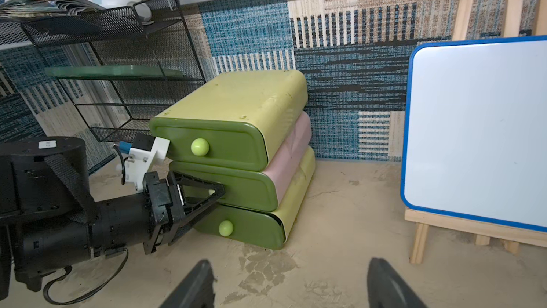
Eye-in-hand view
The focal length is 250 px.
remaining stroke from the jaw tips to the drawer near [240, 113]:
257 millimeters.
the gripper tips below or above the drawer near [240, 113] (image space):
Below.
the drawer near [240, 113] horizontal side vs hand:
Left.
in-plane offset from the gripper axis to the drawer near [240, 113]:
Left 74 millimeters, down 42 millimeters.
